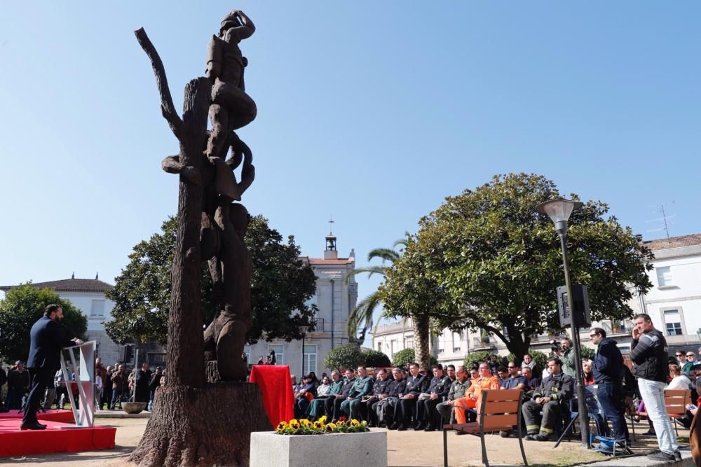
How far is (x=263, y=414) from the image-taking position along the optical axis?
679 centimetres

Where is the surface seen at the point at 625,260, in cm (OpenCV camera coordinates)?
(980, 97, 1927)

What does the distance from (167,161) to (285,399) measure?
4.05 metres

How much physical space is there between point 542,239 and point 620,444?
12552 mm

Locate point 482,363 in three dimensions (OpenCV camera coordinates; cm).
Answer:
(258, 255, 1057)

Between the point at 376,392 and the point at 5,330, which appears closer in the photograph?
the point at 376,392

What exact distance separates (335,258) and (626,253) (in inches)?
1296

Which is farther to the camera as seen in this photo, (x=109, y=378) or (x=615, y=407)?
(x=109, y=378)

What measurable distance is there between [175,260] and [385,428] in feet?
25.7

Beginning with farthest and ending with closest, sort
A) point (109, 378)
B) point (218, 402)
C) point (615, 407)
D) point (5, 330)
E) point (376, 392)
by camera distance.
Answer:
point (5, 330), point (109, 378), point (376, 392), point (615, 407), point (218, 402)

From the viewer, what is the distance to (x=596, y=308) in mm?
19391

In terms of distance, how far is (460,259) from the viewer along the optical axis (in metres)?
20.6

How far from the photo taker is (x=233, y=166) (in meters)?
8.45

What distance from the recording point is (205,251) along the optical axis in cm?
739

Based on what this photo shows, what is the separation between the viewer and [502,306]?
752 inches

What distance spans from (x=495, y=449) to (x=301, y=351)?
121ft

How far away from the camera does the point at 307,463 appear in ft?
14.7

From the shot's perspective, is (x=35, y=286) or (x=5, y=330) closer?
(x=5, y=330)

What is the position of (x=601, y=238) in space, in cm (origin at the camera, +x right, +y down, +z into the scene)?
(894, 17, 1923)

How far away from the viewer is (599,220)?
21109 millimetres

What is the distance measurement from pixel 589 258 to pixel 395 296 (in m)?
7.43

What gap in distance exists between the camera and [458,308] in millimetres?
21172

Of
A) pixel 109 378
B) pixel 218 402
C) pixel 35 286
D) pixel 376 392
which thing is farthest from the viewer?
pixel 35 286
